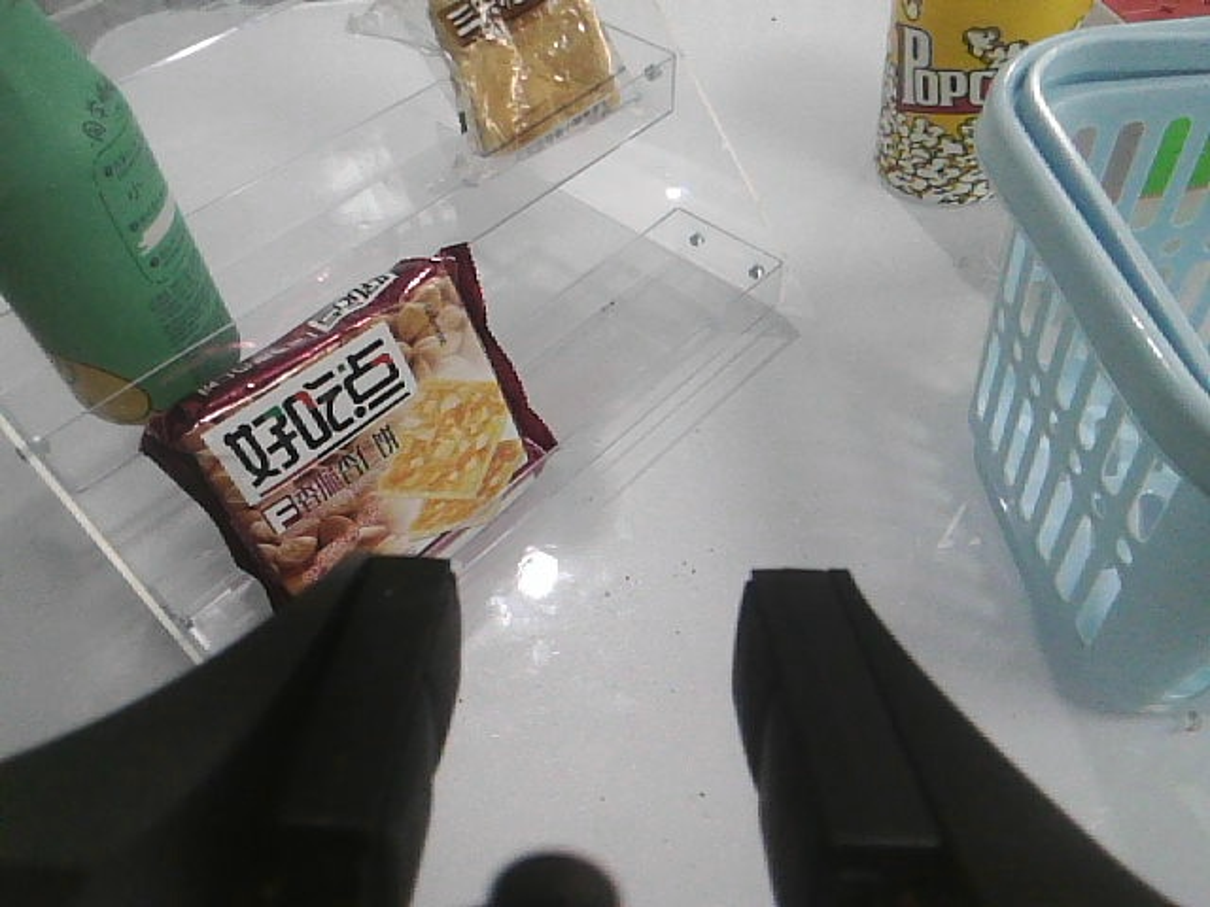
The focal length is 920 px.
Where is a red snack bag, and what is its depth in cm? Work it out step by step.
Location: (380, 429)
Endpoints: (222, 531), (502, 352)
Span in the image = √((502 − 222)² + (531 − 352)²) = 332 px
True span ≈ 13.7 cm
Depth = focal length × true span ÷ span in the image = 920 × 13.7 ÷ 332 = 38.0 cm
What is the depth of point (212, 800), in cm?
6.9
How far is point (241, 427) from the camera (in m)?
0.34
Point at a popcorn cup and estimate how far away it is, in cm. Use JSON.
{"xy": [948, 46], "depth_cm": 50.3}
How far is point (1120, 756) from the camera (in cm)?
36.2
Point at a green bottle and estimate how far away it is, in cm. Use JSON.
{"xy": [106, 282], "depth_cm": 31.5}
